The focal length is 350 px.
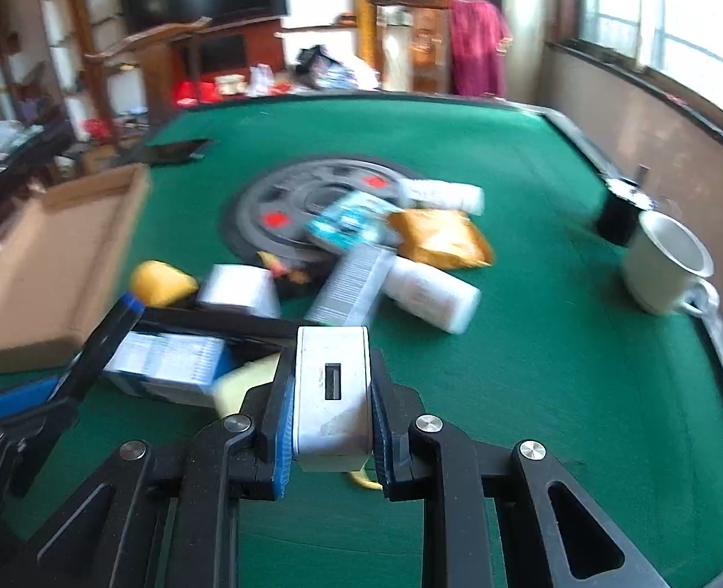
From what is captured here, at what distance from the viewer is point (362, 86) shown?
1.698m

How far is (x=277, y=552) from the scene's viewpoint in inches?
5.47

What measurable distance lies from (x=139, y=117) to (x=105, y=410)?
270.7 centimetres

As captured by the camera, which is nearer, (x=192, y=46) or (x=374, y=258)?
(x=374, y=258)

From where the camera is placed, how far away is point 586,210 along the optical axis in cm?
34.1

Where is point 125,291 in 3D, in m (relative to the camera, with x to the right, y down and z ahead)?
(-0.216, 0.000, 0.264)

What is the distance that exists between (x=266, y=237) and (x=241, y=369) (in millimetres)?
143

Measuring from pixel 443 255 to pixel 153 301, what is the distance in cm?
22.0

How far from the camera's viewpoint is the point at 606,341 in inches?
8.77

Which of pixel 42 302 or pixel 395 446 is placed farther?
pixel 42 302

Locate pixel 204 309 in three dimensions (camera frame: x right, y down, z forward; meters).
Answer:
(-0.101, 0.011, 0.208)

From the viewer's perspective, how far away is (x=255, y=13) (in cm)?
152.8

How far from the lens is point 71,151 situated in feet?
4.136

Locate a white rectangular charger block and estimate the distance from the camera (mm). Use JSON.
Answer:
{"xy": [332, 387], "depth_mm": 102}

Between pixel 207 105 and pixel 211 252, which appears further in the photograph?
pixel 207 105

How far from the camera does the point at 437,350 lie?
0.740 ft

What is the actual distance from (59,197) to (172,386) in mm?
407

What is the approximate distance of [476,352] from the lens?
223 mm
